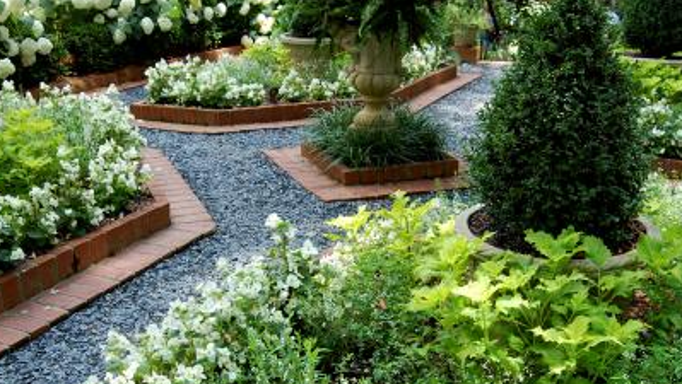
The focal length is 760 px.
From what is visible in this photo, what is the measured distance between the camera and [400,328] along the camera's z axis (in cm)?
275

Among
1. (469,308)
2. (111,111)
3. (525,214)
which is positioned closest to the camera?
(469,308)

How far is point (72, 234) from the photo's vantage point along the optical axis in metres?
3.86

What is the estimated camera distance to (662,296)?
8.76 ft

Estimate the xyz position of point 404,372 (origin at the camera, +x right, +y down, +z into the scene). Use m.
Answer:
(0.22, 0.62, 2.59)

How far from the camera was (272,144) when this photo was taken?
6080 millimetres

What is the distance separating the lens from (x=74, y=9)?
8.29m

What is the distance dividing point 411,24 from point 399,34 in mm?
149

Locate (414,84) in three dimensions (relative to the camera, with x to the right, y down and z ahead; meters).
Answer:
(0.75, -1.10, 7.80)

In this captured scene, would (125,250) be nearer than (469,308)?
No

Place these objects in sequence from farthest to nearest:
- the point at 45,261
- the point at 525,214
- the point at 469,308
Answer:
1. the point at 45,261
2. the point at 525,214
3. the point at 469,308

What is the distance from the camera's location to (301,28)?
764 centimetres

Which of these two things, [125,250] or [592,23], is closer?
[592,23]

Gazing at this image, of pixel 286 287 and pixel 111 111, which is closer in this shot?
pixel 286 287

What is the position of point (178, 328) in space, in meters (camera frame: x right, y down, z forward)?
(-0.52, 0.44, 2.40)

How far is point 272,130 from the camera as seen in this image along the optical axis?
6481 mm

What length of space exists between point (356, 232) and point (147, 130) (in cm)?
366

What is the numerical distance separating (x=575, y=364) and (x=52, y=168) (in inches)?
112

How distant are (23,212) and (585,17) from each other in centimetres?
264

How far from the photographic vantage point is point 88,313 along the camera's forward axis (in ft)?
11.2

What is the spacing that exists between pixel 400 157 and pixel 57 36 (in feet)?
15.0

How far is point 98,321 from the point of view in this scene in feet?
10.9

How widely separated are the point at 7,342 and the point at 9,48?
16.0 feet
